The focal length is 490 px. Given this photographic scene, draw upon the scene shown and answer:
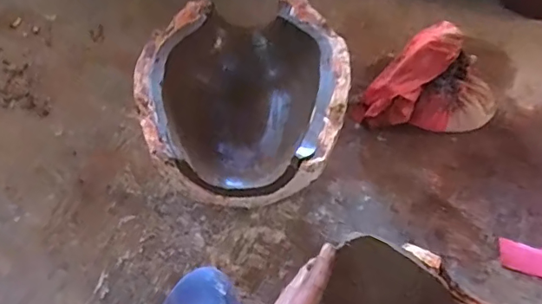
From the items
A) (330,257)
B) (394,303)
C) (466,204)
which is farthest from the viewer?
(466,204)

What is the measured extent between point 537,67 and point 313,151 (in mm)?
556

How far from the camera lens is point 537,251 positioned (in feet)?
2.20

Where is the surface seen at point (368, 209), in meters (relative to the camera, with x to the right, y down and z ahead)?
(0.141, 0.083, 0.716)

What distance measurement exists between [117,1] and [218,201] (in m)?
0.57

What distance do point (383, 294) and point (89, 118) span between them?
548 millimetres

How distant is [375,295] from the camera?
0.51 metres

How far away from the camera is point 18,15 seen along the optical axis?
991 millimetres

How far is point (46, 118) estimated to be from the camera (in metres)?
0.81

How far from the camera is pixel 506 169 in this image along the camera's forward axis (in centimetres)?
76.8

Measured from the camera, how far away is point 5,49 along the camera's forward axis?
0.90m

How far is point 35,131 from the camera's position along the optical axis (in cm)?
78.8

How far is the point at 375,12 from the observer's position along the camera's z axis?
1002 millimetres

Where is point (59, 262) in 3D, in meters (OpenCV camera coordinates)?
(-0.280, 0.147, 0.647)

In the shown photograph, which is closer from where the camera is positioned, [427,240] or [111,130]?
[427,240]

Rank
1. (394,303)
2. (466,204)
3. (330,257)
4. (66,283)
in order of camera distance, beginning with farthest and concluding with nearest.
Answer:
(466,204)
(66,283)
(394,303)
(330,257)

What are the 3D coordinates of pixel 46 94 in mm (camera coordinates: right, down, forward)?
(-387, -99, 837)

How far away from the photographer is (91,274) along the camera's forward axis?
2.091 feet

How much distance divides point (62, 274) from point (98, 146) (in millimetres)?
212

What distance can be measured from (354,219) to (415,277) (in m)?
0.20

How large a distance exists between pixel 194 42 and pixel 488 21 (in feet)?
2.03

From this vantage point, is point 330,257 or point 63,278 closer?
point 330,257

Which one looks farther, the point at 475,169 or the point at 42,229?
the point at 475,169
